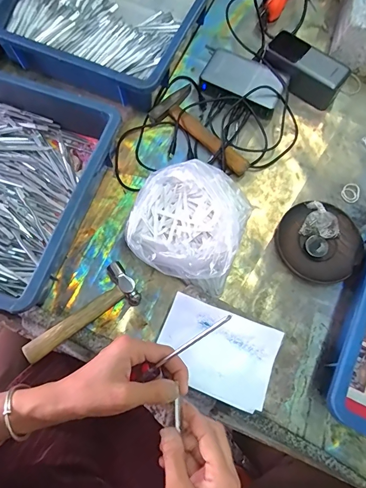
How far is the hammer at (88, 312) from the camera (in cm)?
44.1
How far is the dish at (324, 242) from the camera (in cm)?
48.8
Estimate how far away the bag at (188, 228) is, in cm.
44.3
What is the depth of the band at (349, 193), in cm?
52.0
